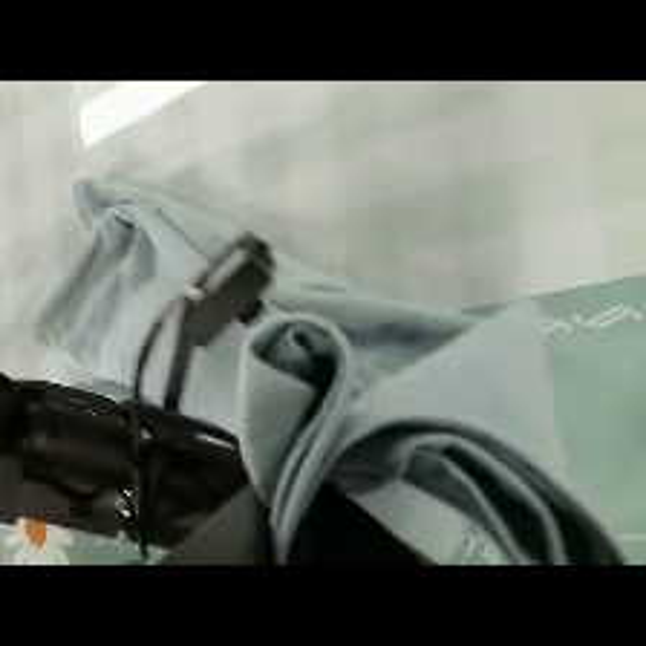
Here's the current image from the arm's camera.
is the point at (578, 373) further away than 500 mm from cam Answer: no
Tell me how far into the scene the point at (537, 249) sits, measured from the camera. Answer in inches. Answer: 14.5 in.
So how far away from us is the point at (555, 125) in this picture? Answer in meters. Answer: 0.364 m from the camera.
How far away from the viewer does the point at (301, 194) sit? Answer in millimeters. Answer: 463 mm from the camera.
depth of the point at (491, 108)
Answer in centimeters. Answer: It's 38.5 cm away.
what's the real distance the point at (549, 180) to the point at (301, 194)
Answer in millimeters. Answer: ~166 mm
